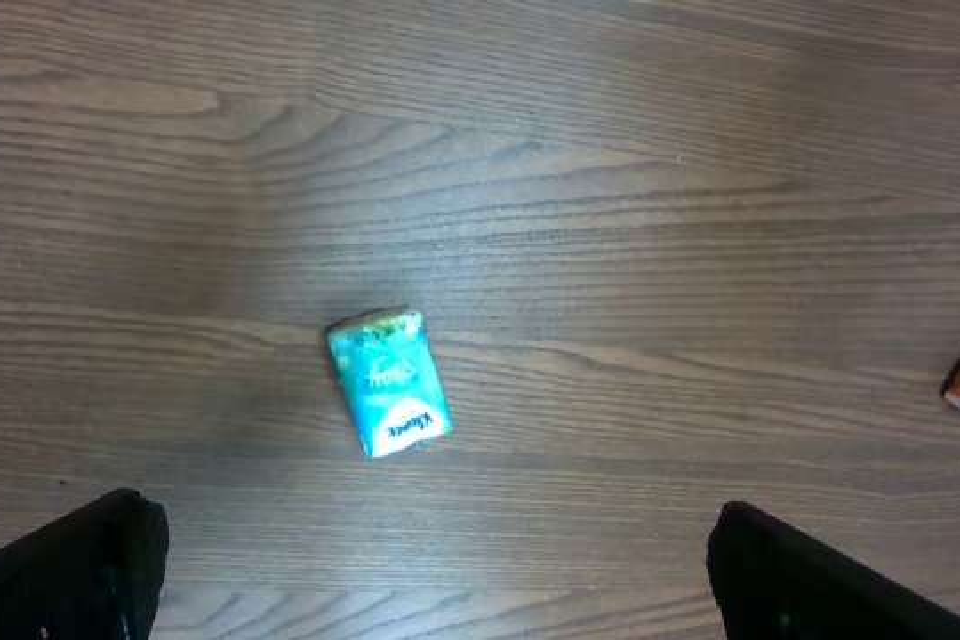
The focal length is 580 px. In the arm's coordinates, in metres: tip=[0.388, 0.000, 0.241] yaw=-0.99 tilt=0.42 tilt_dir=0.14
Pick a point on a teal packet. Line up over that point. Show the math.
Teal packet: pixel (377, 344)
Going straight down, the gripper lands at: (354, 355)
Error right in the image ~ 0.012 m
Error up in the image ~ 0.007 m
Image right, in the arm's axes = (cos(yaw), sin(yaw)) = (cos(-0.99), sin(-0.99)) = (0.549, -0.836)
Image up, in the arm's axes = (-sin(yaw), cos(yaw)) = (0.836, 0.549)
Move = error right * image right + error up * image up = 0.012 * (0.549, -0.836) + 0.007 * (0.836, 0.549) = (0.012, -0.006) m
Target = tip + move = (0.388, 0.000) + (0.012, -0.006) = (0.400, -0.006) m
Distance to move = sqrt(0.012**2 + (-0.006)**2) = 0.013 m
Lined up to begin with (within 0.02 m)? 0.013 < 0.02, so yes
